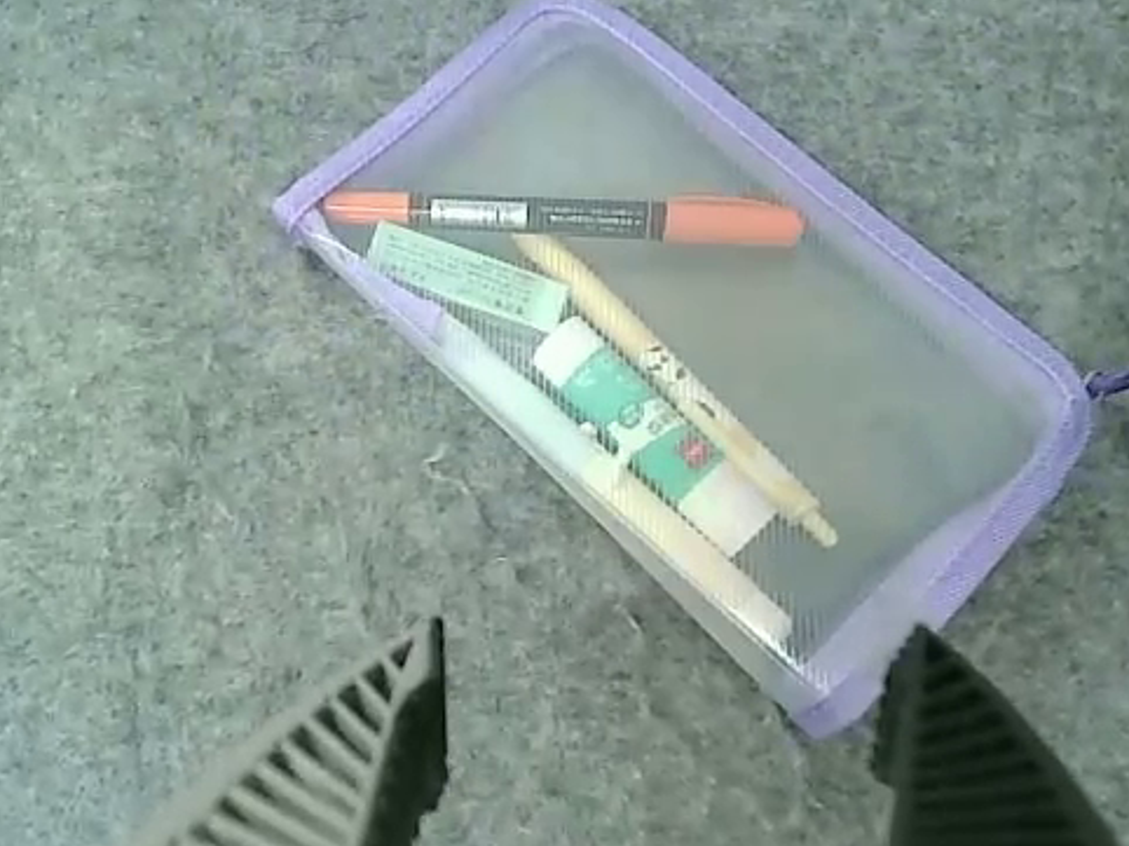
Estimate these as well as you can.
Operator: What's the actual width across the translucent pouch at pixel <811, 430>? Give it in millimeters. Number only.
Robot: 129
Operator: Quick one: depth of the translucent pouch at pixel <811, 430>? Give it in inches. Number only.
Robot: 12.4
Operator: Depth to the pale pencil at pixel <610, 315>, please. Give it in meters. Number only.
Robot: 0.322
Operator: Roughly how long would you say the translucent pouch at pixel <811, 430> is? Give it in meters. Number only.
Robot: 0.227
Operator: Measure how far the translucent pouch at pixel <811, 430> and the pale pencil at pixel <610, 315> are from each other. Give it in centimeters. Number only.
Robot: 7.0
